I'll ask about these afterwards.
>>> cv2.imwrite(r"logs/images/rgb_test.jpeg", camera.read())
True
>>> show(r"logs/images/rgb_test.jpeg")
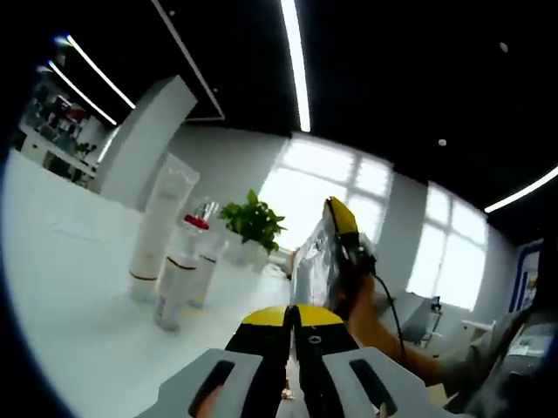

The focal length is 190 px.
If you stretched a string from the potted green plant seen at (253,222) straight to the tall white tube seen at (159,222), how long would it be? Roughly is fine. 0.7 m
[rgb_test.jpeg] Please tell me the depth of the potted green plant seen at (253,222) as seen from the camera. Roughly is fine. 0.9 m
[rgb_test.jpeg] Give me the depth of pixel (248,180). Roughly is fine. 2.6 m
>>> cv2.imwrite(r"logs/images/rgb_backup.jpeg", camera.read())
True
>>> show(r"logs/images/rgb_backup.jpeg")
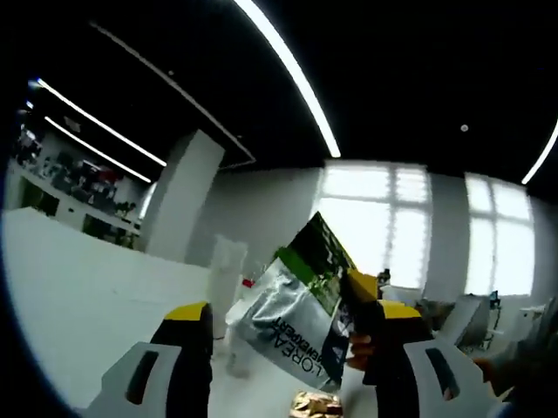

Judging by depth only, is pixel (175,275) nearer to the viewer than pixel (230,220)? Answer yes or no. yes
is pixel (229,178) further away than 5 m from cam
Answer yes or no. no
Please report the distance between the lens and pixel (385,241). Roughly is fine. 2.1 m
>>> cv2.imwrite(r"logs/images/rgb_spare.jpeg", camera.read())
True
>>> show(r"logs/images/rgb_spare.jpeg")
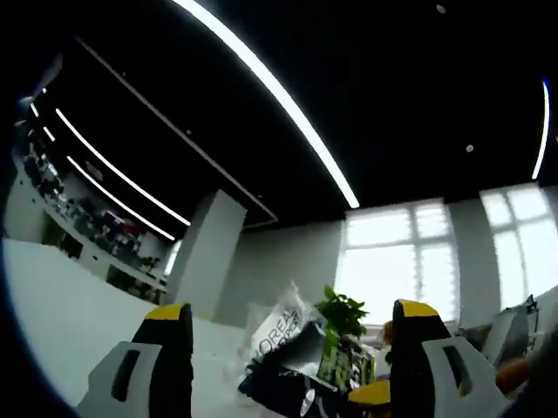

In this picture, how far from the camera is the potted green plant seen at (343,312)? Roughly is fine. 0.8 m
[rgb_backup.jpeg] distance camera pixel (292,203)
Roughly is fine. 2.8 m
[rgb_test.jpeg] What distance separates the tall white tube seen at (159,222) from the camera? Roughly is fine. 0.2 m
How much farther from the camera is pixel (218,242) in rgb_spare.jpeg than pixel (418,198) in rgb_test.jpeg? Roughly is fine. 0.6 m
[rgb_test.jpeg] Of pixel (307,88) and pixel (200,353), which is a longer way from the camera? pixel (307,88)
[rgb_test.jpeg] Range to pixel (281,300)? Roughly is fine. 0.5 m
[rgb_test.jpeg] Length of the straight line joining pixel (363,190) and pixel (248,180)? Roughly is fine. 1.6 m
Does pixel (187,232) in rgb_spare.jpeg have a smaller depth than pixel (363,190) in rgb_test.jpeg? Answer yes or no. no
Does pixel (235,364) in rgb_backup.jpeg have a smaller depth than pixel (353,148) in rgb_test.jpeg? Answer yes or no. yes
